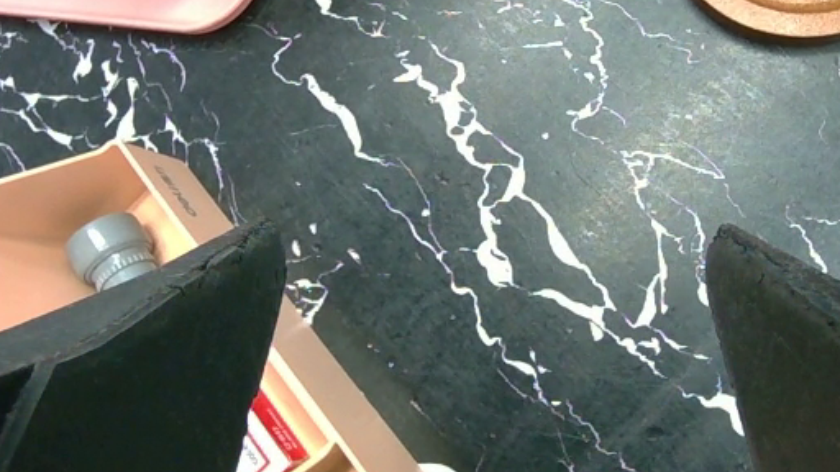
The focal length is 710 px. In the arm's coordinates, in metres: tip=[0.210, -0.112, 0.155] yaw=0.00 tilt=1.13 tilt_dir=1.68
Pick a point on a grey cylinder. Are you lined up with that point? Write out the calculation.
Grey cylinder: at (109, 245)
Where the gripper would land, going straight down: (572, 275)
Gap right in the image ≈ -0.199 m
Gap up in the image ≈ 0.013 m
Image right, in the arm's axes = (cos(yaw), sin(yaw)) = (cos(0.00), sin(0.00)) = (1.000, 0.000)
Image up, in the arm's axes = (-sin(yaw), cos(yaw)) = (0.000, 1.000)
Move = gap right · image right + gap up · image up = -0.199 · (1.000, 0.000) + 0.013 · (0.000, 1.000) = (-0.199, 0.013) m
Target = tip + move = (0.210, -0.112) + (-0.199, 0.013) = (0.011, -0.099) m
Distance to move = √((-0.199)² + 0.013²) = 0.199 m
Lined up (within 0.02 m)? 0.199 ≥ 0.02, so no
